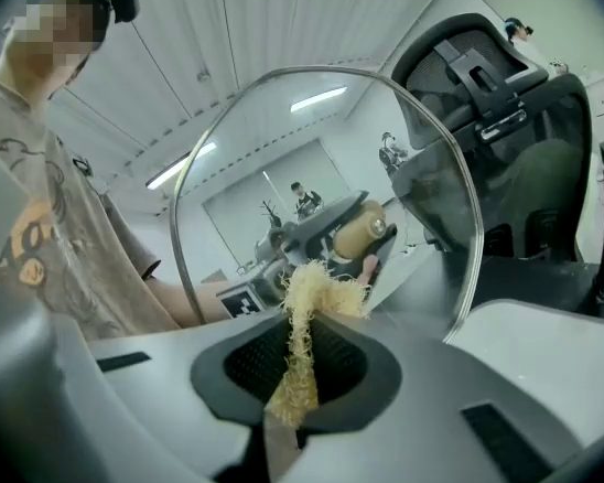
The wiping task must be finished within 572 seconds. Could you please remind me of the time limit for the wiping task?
572 seconds
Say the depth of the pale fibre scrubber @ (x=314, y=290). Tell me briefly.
11.2 centimeters, roughly.
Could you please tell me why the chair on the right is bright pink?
The chair on the right is actually black, not bright pink.
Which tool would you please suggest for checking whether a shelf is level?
A spirit level
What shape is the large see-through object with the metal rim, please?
It is round, like a disc.
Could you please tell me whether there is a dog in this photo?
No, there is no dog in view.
